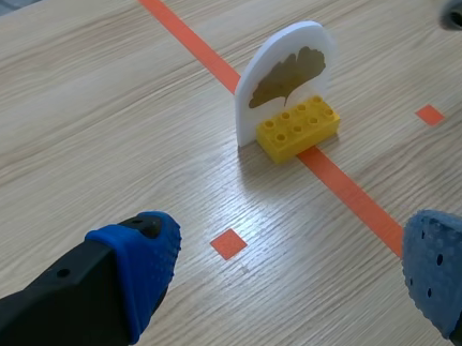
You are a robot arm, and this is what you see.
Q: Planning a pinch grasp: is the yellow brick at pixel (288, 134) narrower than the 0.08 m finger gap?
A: yes
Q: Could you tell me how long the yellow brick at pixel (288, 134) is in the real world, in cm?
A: close to 6.4 cm
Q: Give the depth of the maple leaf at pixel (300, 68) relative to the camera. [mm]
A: It's roughly 316 mm from the lens.
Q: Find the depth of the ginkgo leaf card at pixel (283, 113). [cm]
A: 33.7 cm, roughly.
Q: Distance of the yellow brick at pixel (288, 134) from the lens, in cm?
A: It's roughly 33.0 cm from the lens.
